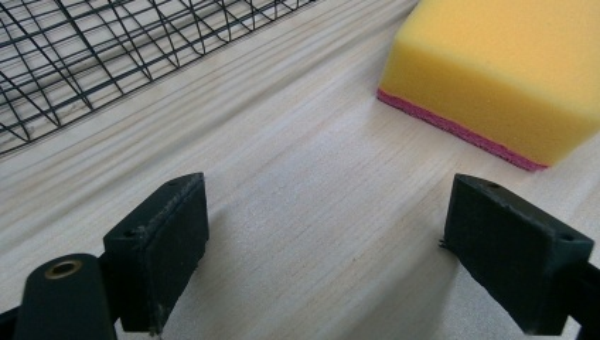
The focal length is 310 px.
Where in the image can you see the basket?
(106, 58)

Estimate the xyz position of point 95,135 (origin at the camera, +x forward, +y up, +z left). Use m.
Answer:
(0.124, 0.014, 0.083)

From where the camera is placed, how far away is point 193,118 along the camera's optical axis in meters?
0.129

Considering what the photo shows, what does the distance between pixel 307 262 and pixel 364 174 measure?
39 mm

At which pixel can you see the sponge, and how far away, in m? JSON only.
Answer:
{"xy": [497, 78], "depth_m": 0.099}

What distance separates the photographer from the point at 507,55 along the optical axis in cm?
10.3

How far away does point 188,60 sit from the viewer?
14.4cm

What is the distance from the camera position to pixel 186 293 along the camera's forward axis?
0.319 feet

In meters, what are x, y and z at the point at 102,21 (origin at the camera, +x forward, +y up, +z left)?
(0.155, 0.076, 0.101)

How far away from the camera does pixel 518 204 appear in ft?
0.230

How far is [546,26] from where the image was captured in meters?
0.111

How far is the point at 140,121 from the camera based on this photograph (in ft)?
0.419

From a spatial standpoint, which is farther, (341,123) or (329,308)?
(341,123)

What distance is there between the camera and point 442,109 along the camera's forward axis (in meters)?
0.118

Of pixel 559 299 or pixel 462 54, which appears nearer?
pixel 559 299

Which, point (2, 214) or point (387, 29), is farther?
point (387, 29)

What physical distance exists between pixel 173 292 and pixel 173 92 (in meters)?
0.094

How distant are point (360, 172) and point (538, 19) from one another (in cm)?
8.6

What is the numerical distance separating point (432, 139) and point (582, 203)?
5.7 cm
